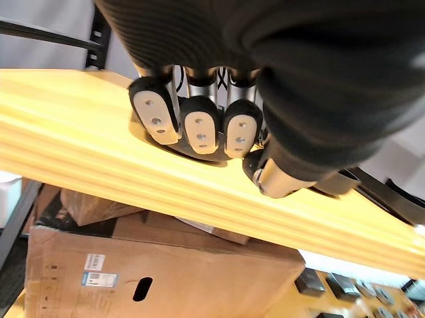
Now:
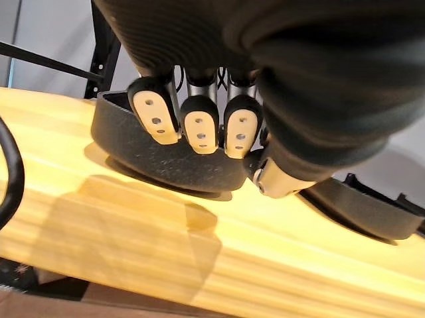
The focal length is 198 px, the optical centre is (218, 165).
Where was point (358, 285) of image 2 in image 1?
[300, 213]
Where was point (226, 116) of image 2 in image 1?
on the gripper
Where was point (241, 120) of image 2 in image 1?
[240, 124]
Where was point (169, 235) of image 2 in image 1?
[199, 184]
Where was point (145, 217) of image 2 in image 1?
[186, 174]
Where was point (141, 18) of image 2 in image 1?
on the gripper
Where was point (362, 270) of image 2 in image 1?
[305, 208]
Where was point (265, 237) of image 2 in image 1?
[250, 187]
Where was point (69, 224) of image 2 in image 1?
[147, 177]
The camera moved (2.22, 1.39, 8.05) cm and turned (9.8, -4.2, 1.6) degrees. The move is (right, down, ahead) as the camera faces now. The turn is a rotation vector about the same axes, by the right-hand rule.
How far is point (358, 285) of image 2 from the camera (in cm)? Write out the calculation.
Match in image 1: (300, 213)
Lens distortion: small
With the camera's turn undone = (300, 213) rotated by (-9.8, 4.2, -1.6) degrees = (325, 250)
Shift in y = 250 - 285 = -35 px
Pixels from centre = 250 - 165 = 85 px
Depth = (focal length × move down - pixels from centre × move ahead) / shift = (198 × 1.39 - 85 × 8.05) / (-35) = (275.22 - 684.25) / (-35) = -409.03 / (-35) = 11.7 cm
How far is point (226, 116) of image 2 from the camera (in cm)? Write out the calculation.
Match in image 1: it moves with the camera, so can't triangulate
Depth by eye ≈ 10.0 cm
